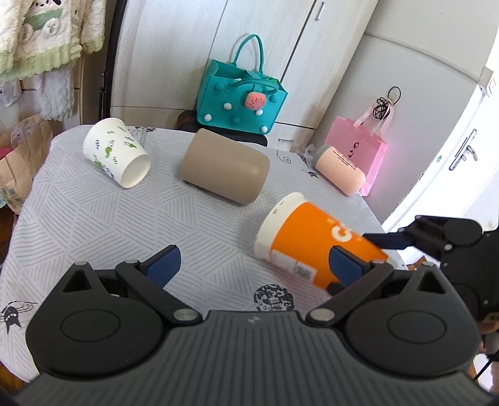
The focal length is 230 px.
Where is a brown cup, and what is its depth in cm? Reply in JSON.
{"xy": [217, 164], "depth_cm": 28.6}
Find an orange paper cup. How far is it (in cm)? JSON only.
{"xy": [297, 236], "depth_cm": 21.7}
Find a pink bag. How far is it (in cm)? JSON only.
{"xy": [364, 147], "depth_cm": 89.2}
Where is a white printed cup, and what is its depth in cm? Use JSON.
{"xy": [109, 146], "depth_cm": 24.2}
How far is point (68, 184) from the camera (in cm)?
23.4
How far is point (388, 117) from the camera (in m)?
0.83
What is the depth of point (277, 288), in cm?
24.8
